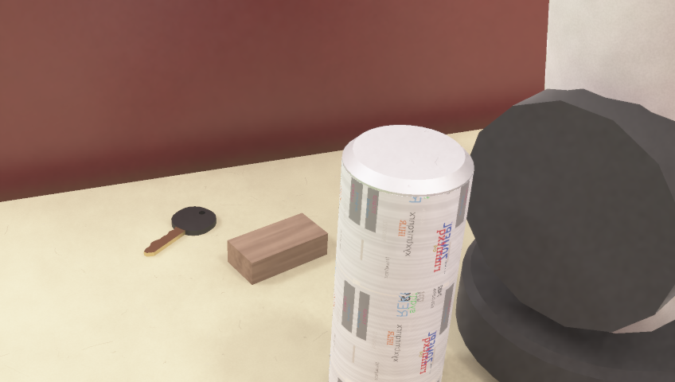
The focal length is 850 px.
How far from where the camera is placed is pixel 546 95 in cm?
36.7

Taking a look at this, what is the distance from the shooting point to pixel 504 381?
411mm

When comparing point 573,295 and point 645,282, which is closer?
point 645,282

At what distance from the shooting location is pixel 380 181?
321mm

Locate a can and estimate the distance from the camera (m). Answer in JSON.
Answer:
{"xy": [397, 254], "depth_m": 0.332}

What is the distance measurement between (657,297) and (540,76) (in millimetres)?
362

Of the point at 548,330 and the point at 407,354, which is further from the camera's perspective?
the point at 548,330

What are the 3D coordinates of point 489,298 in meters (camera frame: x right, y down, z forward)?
(0.075, 0.053, 0.419)

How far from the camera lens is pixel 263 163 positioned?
59.1cm

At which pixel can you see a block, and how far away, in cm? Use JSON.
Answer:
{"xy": [277, 247], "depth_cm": 48.0}

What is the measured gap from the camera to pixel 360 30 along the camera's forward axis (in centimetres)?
59.7

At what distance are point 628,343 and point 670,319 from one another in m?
0.03

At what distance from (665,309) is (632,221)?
82 millimetres

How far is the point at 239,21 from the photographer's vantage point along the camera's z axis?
0.56 metres

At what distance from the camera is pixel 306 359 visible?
42.6 centimetres

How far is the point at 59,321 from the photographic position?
44.1cm

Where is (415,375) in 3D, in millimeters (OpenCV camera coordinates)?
(34, 80, 369)

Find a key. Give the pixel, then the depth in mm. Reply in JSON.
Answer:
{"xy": [183, 226], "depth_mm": 514}

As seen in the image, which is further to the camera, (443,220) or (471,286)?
(471,286)

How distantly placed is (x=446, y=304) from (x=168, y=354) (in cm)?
15.0
